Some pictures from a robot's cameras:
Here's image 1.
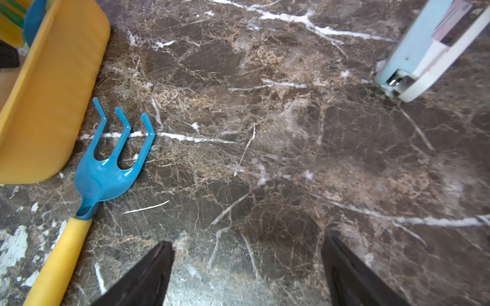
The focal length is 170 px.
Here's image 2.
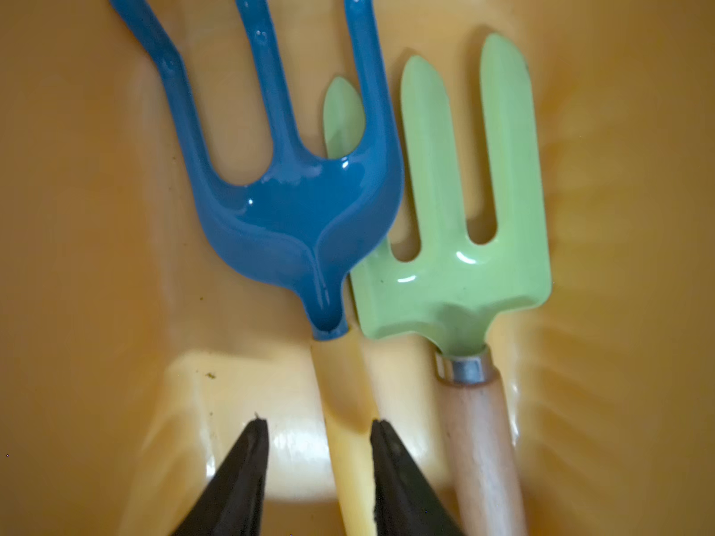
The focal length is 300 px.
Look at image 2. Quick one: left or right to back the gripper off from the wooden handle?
left
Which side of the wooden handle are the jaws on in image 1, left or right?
right
